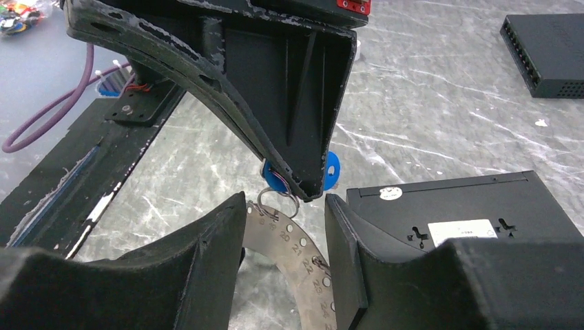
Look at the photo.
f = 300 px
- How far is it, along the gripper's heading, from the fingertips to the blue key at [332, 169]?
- 2.3 cm.
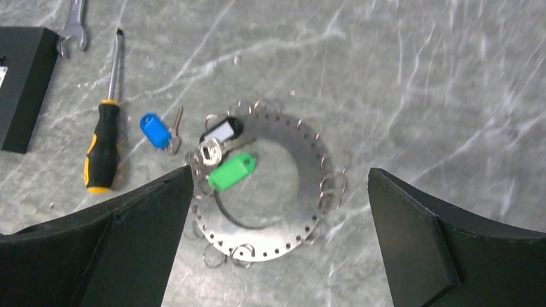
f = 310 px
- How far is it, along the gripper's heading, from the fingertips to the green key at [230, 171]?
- 8.2 cm.
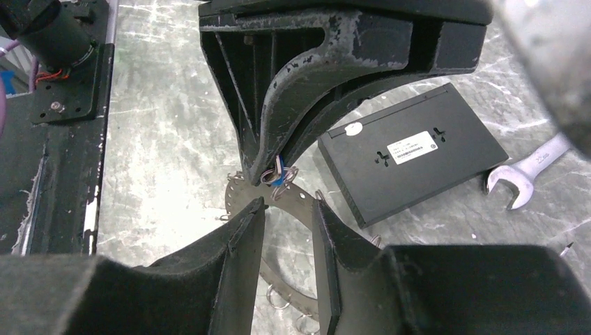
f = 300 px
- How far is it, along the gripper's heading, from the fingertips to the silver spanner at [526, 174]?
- 10.5 cm.
